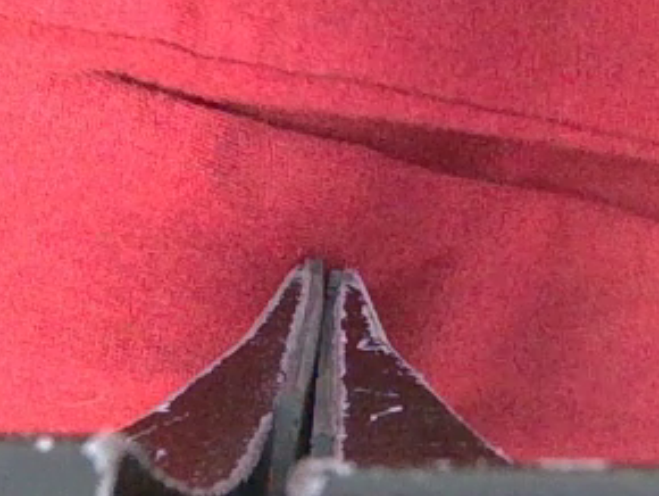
The distance from the camera to pixel (507, 258) is 0.148 m.
Behind pixel (176, 472), at a greater camera distance, sits pixel (569, 296), by 0.080 m.
Checking pixel (569, 335) against pixel (448, 10), the one with less depth is pixel (448, 10).
The estimated depth of pixel (478, 130) from the camera is 0.137 m.
